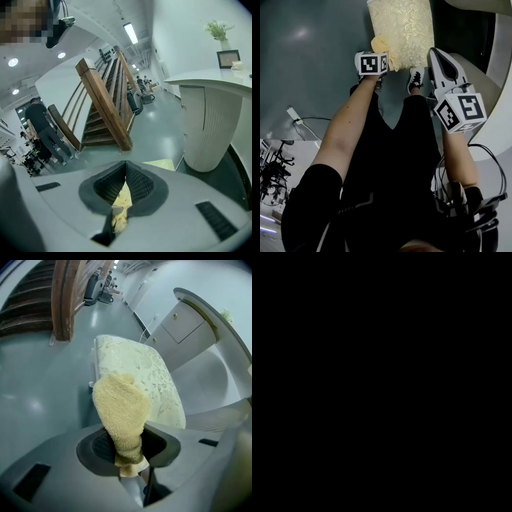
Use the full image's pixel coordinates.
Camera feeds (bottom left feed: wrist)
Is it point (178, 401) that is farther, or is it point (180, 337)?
point (180, 337)

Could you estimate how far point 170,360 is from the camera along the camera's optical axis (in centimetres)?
48.2

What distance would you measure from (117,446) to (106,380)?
0.269 ft

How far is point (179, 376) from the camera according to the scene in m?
0.778

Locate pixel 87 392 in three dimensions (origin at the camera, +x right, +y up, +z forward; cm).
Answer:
(-26.7, -4.6, 47.9)

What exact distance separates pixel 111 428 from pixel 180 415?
207 mm

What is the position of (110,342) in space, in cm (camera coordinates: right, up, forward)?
(-3.9, 10.5, 16.1)

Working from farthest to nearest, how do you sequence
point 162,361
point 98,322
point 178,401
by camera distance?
point 98,322 > point 162,361 > point 178,401

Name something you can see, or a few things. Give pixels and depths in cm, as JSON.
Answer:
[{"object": "seat", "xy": [149, 375], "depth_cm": 17.3}, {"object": "cloth", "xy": [119, 407], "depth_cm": 8.1}]

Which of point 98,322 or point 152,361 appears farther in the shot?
point 98,322

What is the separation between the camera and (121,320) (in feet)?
3.906

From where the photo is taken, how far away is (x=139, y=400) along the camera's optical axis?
0.280ft

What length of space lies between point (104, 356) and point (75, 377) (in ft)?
1.514

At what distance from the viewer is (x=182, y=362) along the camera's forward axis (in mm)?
489

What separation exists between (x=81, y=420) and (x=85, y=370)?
1.186ft

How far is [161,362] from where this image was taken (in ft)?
0.779

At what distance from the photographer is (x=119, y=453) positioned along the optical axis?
7.9 centimetres

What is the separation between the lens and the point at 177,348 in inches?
15.53
